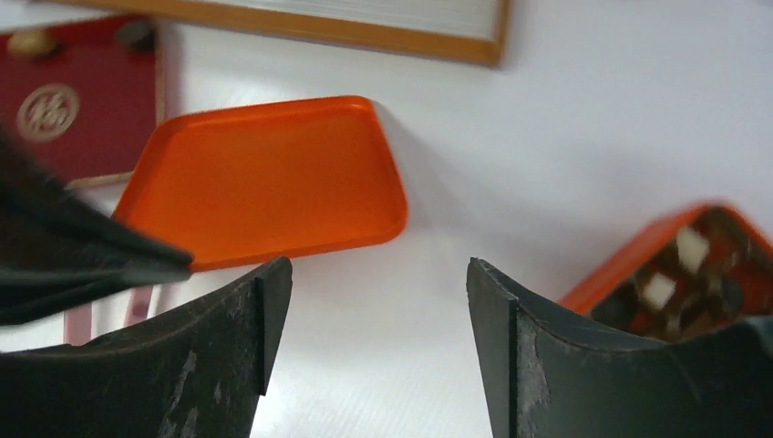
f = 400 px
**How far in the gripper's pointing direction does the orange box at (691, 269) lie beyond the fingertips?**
7.5 cm

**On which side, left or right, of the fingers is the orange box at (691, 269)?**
right

